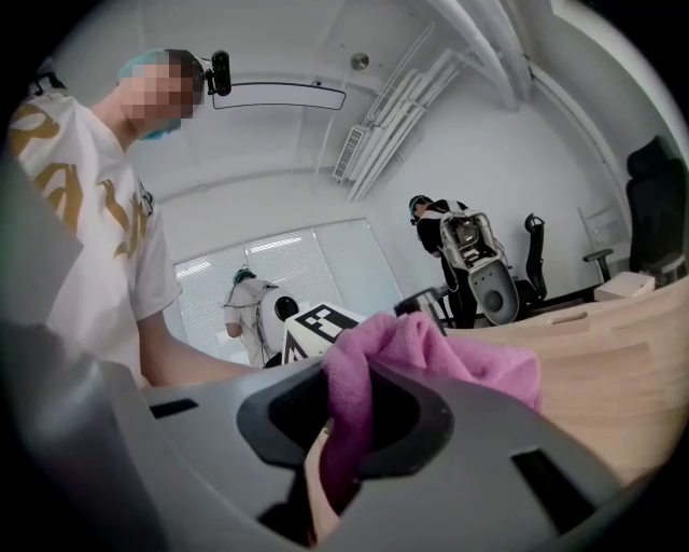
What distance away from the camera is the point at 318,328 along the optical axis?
0.154 meters

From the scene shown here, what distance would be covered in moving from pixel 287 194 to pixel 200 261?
1.749m

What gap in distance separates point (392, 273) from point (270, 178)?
9.124 ft

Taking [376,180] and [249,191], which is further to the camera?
[376,180]

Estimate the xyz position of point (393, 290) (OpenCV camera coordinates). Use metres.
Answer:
(0.798, 0.229, 2.796)

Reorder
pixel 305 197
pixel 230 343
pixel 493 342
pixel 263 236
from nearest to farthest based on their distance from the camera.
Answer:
pixel 493 342 → pixel 230 343 → pixel 263 236 → pixel 305 197

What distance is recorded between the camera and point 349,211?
290.2cm

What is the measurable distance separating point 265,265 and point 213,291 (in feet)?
2.683

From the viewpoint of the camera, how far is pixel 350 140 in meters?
1.830

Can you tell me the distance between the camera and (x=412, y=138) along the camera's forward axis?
190.3 centimetres

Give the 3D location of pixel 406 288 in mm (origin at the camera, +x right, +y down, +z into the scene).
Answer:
(1042, 194, 2810)

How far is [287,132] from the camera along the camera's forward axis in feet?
5.835

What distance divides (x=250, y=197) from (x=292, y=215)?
77.3 cm

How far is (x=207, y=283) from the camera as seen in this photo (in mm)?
1848

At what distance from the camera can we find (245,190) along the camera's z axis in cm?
226.9

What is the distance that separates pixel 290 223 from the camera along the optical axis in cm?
245.7

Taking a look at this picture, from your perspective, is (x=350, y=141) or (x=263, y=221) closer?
(x=350, y=141)

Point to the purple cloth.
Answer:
(431,357)
